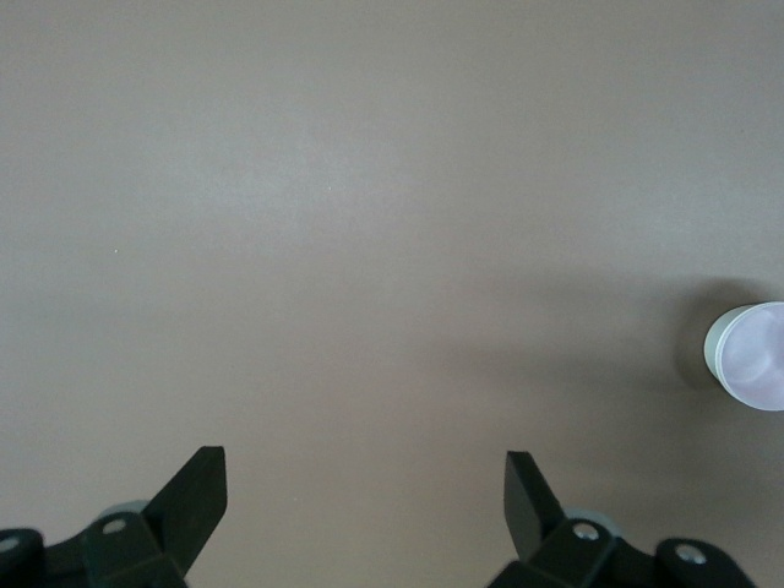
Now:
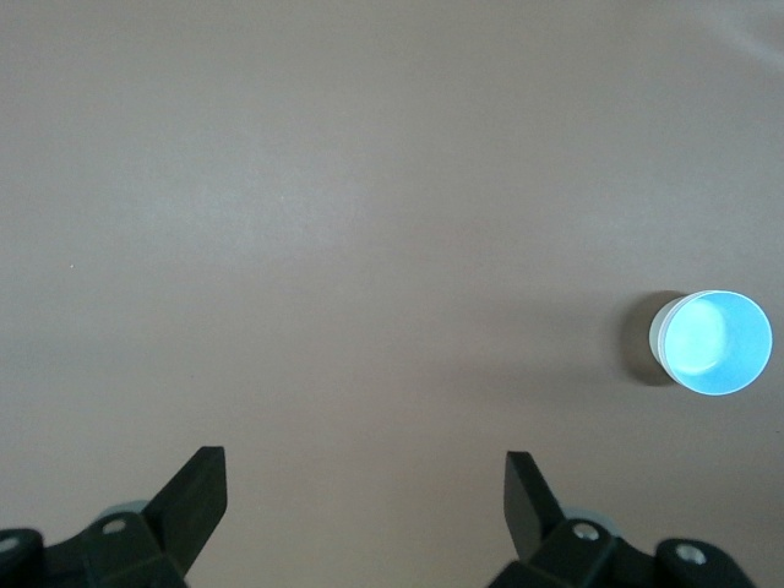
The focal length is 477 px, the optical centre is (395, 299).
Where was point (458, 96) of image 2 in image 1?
[518, 85]
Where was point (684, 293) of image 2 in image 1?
[749, 302]
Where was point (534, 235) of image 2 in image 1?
[590, 236]
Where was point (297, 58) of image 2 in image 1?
[349, 41]
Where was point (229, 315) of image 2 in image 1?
[272, 305]
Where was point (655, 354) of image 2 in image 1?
[709, 365]
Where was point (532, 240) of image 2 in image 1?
[587, 241]
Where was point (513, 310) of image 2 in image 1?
[563, 312]
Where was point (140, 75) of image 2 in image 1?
[187, 56]
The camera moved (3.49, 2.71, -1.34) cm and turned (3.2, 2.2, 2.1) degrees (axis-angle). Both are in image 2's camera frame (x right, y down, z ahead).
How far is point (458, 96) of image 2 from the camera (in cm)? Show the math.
In image 1: (518, 85)
Lens distortion: small
Without the rotation = (518, 85) rotated by (-3.2, -2.2, -2.1) degrees = (489, 114)
Disparity in x = 489 - 458 = 31 px
Pixels from centre = 489 - 395 = 94 px
Depth = (focal length × move right - pixels from centre × move ahead) / disparity = (477 × 3.49 - 94 × (-1.34)) / 31 = (1664.73 - (-125.96)) / 31 = 1790.69 / 31 = 57.8 cm
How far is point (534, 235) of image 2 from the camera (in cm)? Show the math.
In image 1: (590, 236)
Lens distortion: small
Without the rotation = (590, 236) rotated by (-3.2, -2.2, -2.1) degrees = (566, 257)
Disparity in x = 566 - 534 = 32 px
Pixels from centre = 566 - 395 = 171 px
Depth = (focal length × move right - pixels from centre × move ahead) / disparity = (477 × 3.49 - 171 × (-1.34)) / 32 = (1664.73 - (-229.14)) / 32 = 1893.87 / 32 = 59.2 cm
